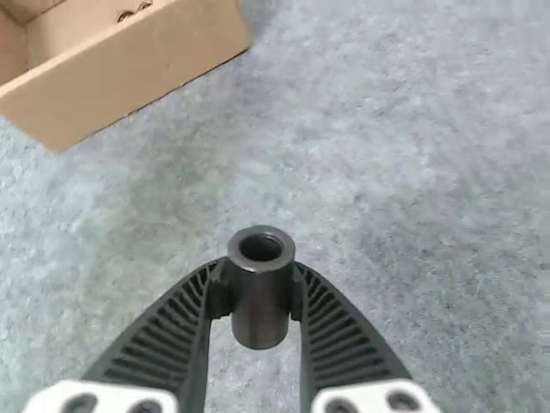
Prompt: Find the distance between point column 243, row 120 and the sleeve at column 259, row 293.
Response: I'd say 8.0 inches.

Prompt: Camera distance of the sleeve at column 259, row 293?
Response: 4.5 inches or so.

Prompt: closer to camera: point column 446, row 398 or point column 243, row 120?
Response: It's point column 446, row 398.

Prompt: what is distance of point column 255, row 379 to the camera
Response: Maybe 8.7 inches.

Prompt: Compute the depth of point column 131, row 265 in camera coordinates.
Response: 10.4 inches, roughly.

